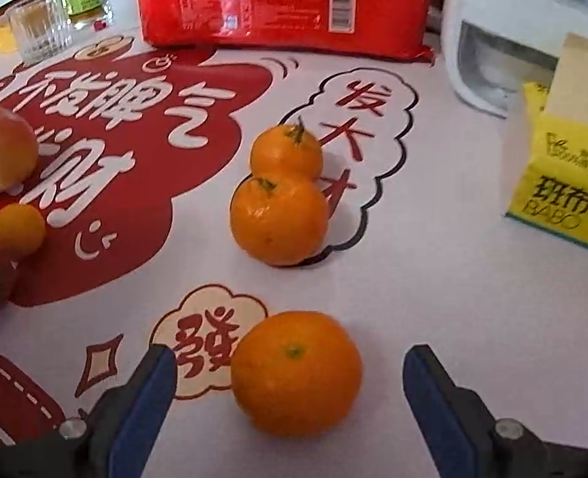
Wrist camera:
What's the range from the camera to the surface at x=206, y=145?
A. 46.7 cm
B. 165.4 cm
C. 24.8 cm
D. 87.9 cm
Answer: C. 24.8 cm
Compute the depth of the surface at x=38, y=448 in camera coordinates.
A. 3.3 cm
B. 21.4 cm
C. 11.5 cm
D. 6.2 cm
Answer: D. 6.2 cm
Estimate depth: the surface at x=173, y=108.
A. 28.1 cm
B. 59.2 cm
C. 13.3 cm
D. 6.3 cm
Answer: A. 28.1 cm
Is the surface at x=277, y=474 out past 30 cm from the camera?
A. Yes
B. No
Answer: B. No
